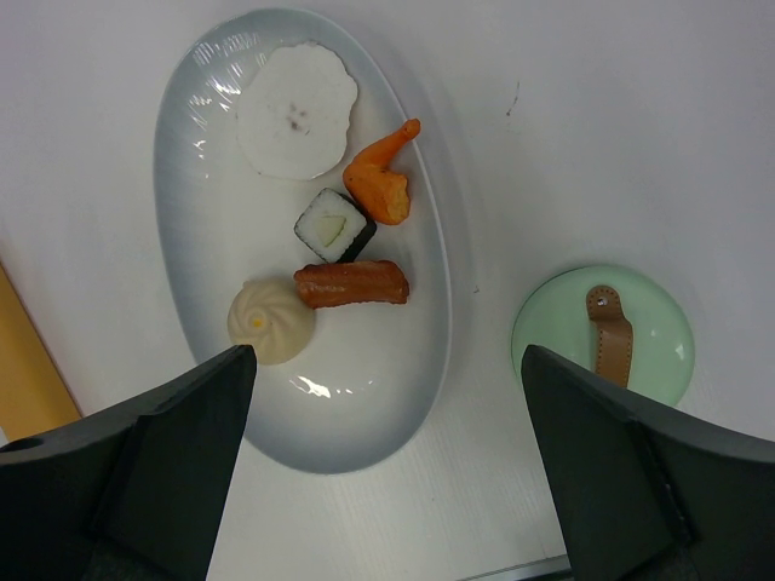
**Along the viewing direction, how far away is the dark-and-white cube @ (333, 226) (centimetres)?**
around 31.5 centimetres

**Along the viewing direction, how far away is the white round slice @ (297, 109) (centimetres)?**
around 32.5 centimetres

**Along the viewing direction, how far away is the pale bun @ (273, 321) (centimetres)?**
around 31.2 centimetres

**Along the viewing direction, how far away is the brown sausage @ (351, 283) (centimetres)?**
around 30.9 centimetres

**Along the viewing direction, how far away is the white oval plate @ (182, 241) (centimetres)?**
around 34.3 centimetres

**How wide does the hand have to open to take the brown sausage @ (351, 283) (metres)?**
around 0.027 metres

